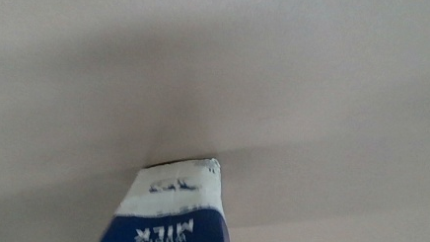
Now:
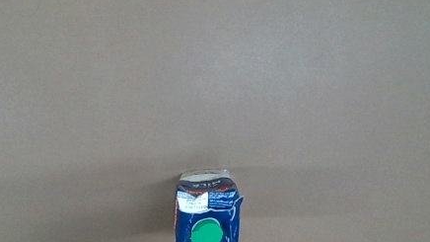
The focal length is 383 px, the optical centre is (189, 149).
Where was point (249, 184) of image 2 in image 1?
[252, 182]
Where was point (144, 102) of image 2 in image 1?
[49, 53]
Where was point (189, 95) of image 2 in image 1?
[132, 33]
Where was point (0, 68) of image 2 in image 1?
out of view
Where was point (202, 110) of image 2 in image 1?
[160, 60]
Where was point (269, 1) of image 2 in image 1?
out of view
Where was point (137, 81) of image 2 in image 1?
[28, 13]
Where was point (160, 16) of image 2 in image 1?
out of view
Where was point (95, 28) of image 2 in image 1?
out of view
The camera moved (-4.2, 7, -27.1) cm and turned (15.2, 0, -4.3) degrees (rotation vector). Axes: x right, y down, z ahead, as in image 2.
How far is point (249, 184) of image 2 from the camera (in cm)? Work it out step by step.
Same point in image 1: (252, 182)
Lens distortion: small
Without the rotation = (252, 182) rotated by (-15.2, 0, 4.3) degrees = (249, 294)
Parallax in y = 294 - 184 = 110 px
Pixels from centre = 294 - 149 = 145 px
Depth = (focal length * move down - pixels from centre * move ahead) / parallax = (383 * 7 - 145 * (-27.1)) / 110 = (2681 - (-3929.5)) / 110 = 6610.5 / 110 = 60.1 cm
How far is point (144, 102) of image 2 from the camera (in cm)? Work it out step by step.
Same point in image 1: (49, 53)
Lens distortion: small
Without the rotation = (49, 53) rotated by (-15.2, 0, 4.3) degrees = (57, 147)
Parallax in x = 57 - 144 = -87 px
Pixels from centre = 57 - 189 = -132 px
Depth = (focal length * move right - pixels from centre * move ahead) / parallax = (383 * (-4.2) - (-132) * (-27.1)) / (-87) = (-1608.6 - 3577.2) / (-87) = -5185.8 / (-87) = 59.6 cm
